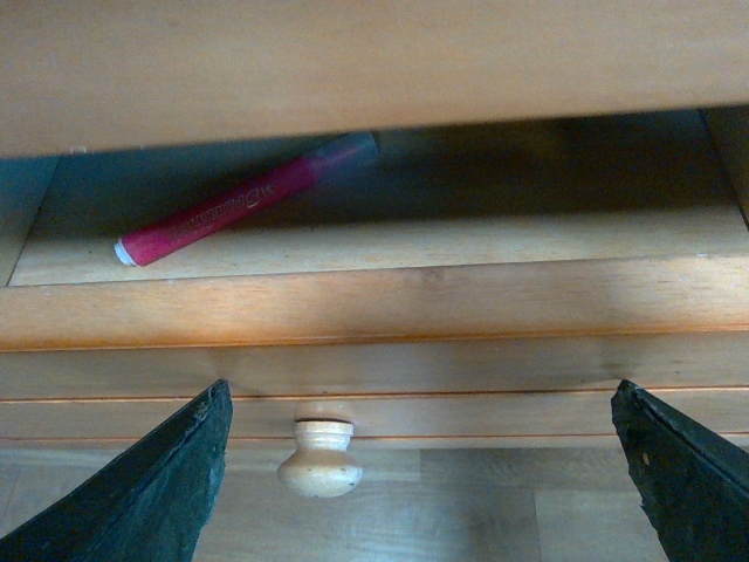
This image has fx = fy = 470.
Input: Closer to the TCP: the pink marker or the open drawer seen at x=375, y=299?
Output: open drawer
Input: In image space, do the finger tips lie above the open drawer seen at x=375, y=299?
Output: no
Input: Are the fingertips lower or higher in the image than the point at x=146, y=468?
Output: higher
